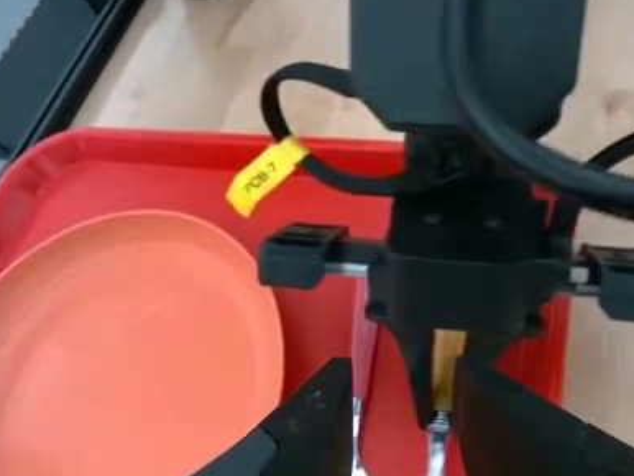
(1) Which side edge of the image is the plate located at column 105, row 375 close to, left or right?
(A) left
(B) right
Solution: (A) left
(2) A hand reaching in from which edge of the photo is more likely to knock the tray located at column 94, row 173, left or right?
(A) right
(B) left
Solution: (B) left
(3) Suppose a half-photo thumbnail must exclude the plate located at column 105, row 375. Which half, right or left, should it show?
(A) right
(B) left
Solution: (A) right
